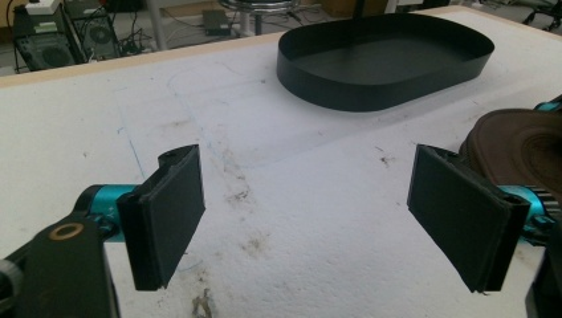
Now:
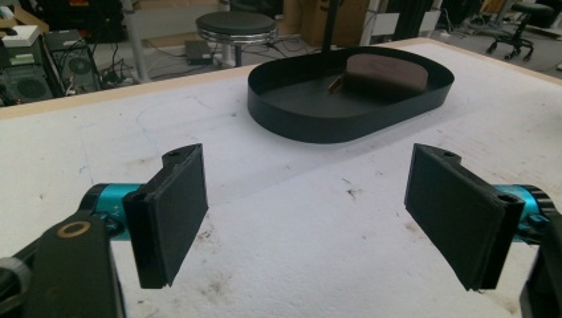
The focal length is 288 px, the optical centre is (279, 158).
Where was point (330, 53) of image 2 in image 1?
[362, 19]
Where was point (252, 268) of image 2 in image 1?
[289, 227]
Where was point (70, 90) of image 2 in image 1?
[92, 60]
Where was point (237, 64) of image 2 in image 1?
[257, 34]
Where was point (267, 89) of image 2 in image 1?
[297, 55]
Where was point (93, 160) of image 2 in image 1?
[129, 122]
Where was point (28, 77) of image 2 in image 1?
[52, 46]
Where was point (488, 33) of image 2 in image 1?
[525, 3]
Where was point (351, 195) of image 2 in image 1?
[385, 163]
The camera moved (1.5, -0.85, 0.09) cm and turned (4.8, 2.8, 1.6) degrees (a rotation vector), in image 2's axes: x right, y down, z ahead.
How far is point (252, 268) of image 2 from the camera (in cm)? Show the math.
Same point in image 1: (289, 227)
Lens distortion: small
Without the rotation = (289, 227) rotated by (-4.8, -2.8, -1.6) degrees = (277, 253)
Disparity in x = 277 - 252 = 25 px
Pixels from centre = 277 - 279 = -2 px
Depth = (focal length * move right - pixels from centre * move ahead) / disparity = (288 * 1.5 - (-2) * 0.09) / 25 = (432 - (-0.18)) / 25 = 432.18 / 25 = 17.3 cm
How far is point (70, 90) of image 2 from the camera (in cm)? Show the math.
Same point in image 1: (92, 60)
Lens distortion: small
Without the rotation = (92, 60) rotated by (-4.8, -2.8, -1.6) degrees = (74, 89)
Disparity in x = 74 - 70 = 4 px, too small to triangulate
Depth by eye ≈ 127.1 cm
